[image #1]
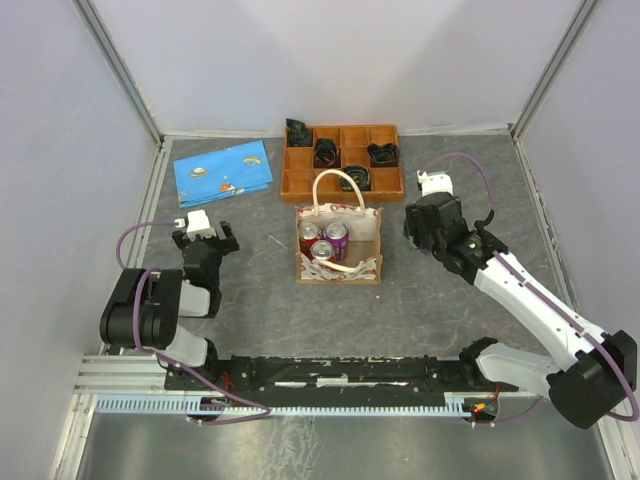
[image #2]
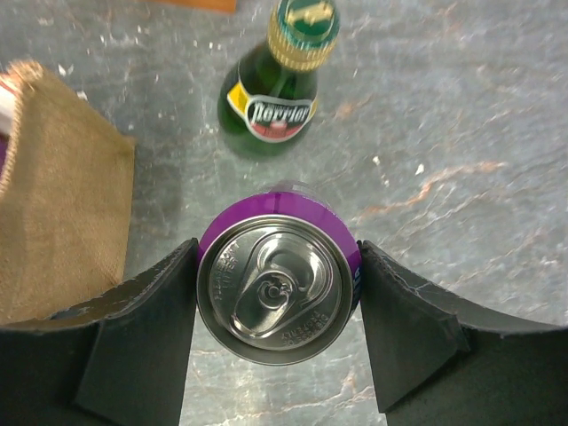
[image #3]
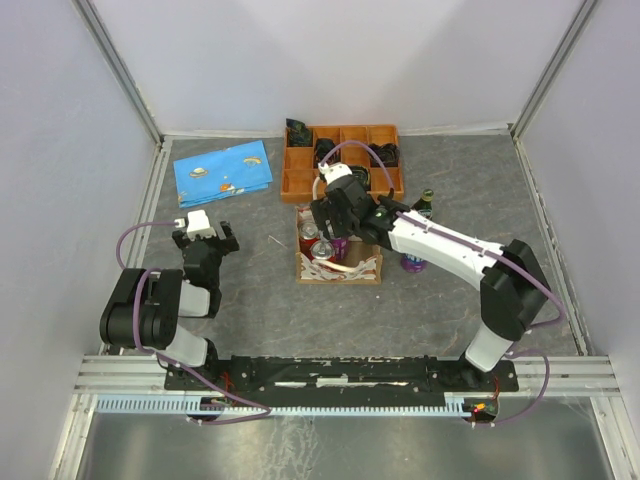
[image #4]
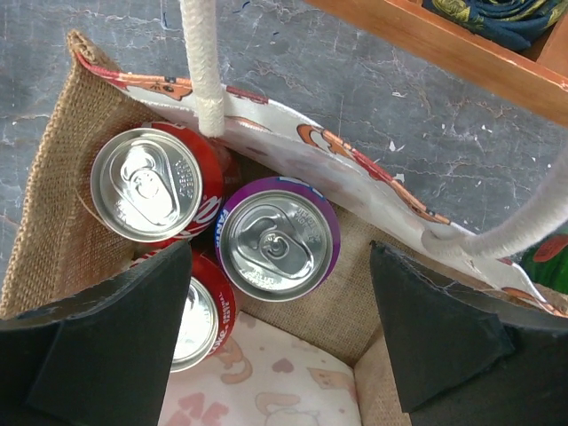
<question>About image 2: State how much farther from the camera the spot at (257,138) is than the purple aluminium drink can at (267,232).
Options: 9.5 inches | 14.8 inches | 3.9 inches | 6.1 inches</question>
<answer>3.9 inches</answer>
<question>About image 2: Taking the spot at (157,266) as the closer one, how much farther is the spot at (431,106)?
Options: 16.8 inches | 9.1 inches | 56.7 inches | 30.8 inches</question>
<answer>9.1 inches</answer>
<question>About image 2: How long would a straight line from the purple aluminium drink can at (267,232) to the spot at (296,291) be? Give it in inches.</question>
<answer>0.9 inches</answer>
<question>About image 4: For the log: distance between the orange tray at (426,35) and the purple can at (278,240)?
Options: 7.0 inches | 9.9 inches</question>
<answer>7.0 inches</answer>
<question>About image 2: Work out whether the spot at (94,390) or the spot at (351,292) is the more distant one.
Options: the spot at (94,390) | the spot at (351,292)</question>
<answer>the spot at (351,292)</answer>
